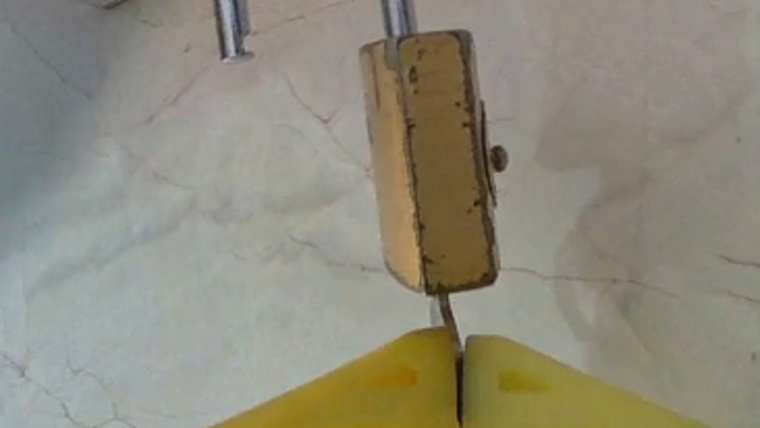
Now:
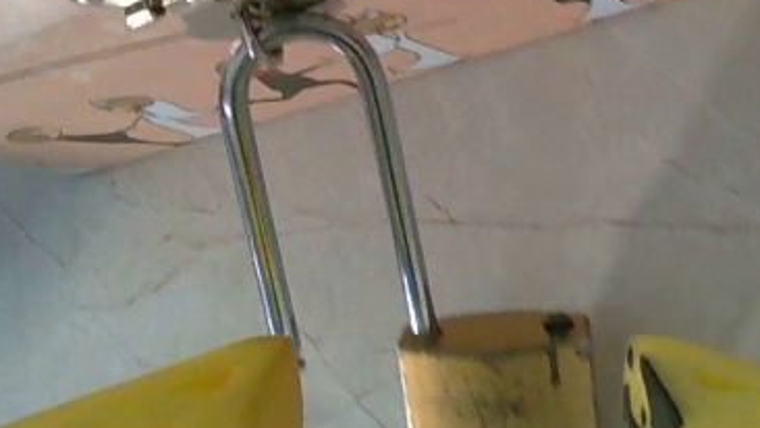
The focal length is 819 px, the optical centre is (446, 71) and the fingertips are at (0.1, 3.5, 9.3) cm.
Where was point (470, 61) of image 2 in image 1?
out of view
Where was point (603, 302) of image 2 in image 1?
[630, 17]
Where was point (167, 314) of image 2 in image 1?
[182, 124]
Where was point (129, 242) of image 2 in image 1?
[151, 61]
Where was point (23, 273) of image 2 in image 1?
[54, 112]
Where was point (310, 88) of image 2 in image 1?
out of view
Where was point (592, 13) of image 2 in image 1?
out of view
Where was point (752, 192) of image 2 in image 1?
out of view
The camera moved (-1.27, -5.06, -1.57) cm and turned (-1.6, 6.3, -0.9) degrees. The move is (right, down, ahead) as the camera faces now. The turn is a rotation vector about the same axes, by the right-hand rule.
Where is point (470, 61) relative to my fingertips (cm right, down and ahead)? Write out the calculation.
In image 1: out of view, so can't triangulate
Estimated depth ~ 16.2 cm
Right of the camera = (x - centre x) * depth / focal length = (470 - 446) * 16.2 / 819 = 0.5 cm
Down from the camera = (y - centre y) * depth / focal length = (61 - 71) * 16.2 / 819 = -0.2 cm
Offset = (right, down, depth) - fingertips = (0.5, -0.2, 16.2) - (0.1, 3.5, 9.3) = (0.4, -3.7, 6.9) cm
If I closed now, would that point be between the fingertips? no
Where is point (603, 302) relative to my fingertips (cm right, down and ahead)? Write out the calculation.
In image 1: (630, 17)
Lens distortion: small
Without the rotation = (630, 17) rotated by (1.6, -6.3, 0.9) degrees = (539, -3)
Parallax in y = -3 - 302 = -305 px
Pixels from centre = -3 - 71 = -74 px
Depth = (focal length * move down - pixels from centre * move ahead) / parallax = (819 * (-5.06) - (-74) * (-1.57)) / (-305) = (-4144.14 - 116.18) / (-305) = -4260.32 / (-305) = 14.0 cm
Right of the camera = (x - centre x) * depth / focal length = (603 - 446) * 14.0 / 819 = 2.7 cm
Down from the camera = (y - centre y) * depth / focal length = (302 - 71) * 14.0 / 819 = 3.9 cm
Offset = (right, down, depth) - fingertips = (2.7, 3.9, 14.0) - (0.1, 3.5, 9.3) = (2.6, 0.4, 4.7) cm
If I closed now, would that point be between the fingertips? no
